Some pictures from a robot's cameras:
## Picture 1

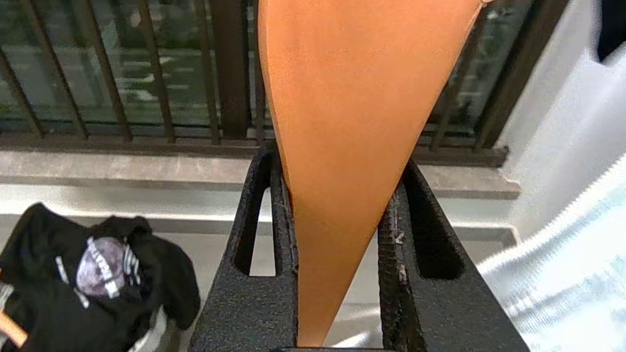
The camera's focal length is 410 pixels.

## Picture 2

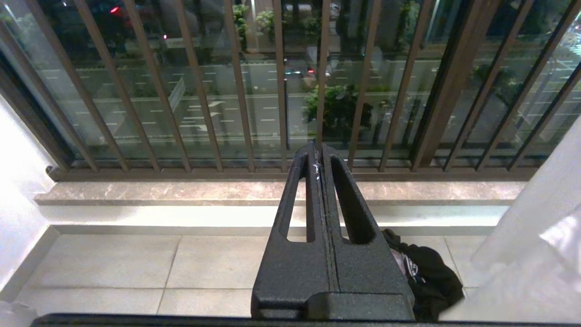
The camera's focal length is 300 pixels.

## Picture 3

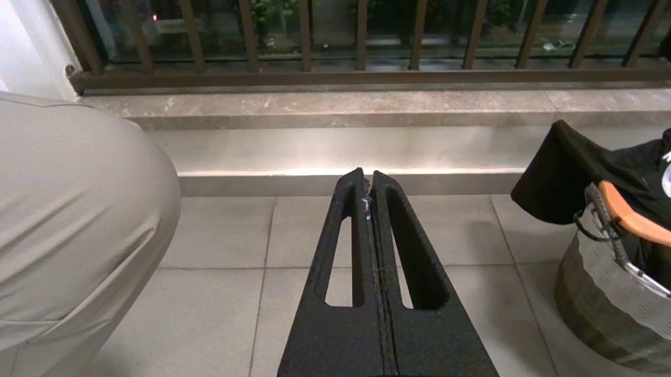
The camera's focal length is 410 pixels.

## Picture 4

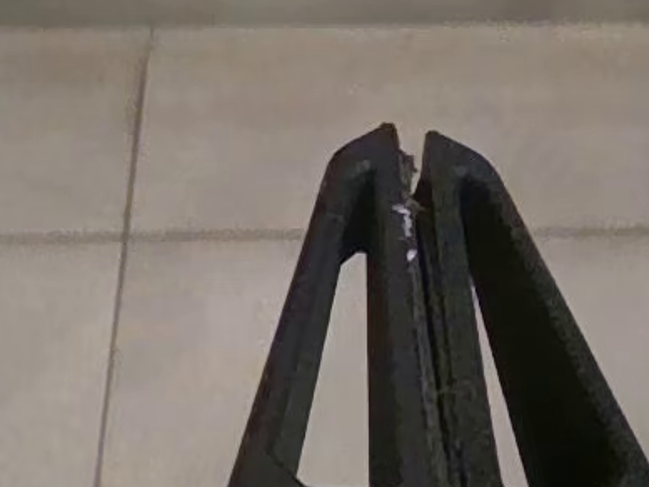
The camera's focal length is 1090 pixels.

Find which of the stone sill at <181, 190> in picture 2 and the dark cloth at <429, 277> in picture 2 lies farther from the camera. I'd go with the stone sill.
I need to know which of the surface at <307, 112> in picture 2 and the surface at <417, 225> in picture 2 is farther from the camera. My answer is the surface at <417, 225> in picture 2.
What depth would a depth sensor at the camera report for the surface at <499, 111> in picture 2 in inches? Estimated at 38.3 inches.
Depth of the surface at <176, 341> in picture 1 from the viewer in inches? Close to 40.7 inches.
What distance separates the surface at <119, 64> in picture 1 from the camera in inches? 39.6 inches from the camera.
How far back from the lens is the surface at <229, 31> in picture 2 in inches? Somewhere near 31.2 inches.
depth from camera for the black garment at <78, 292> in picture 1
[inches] Roughly 33.4 inches.
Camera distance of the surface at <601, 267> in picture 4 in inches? Estimated at 35.2 inches.
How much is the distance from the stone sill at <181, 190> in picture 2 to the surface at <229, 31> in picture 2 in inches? I get 25.0 inches.
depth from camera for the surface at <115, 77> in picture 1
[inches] Estimated at 40.5 inches.
